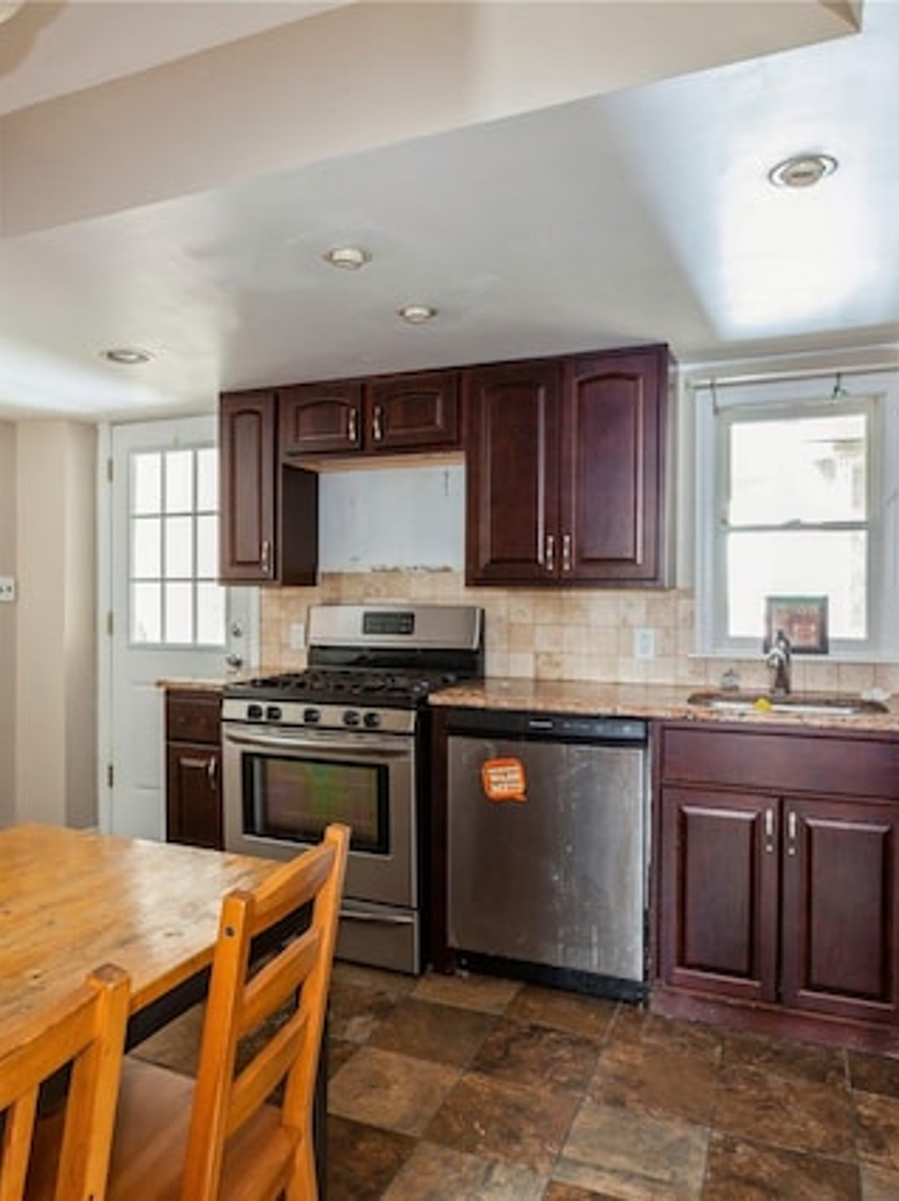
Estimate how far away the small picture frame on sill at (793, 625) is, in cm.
304.7
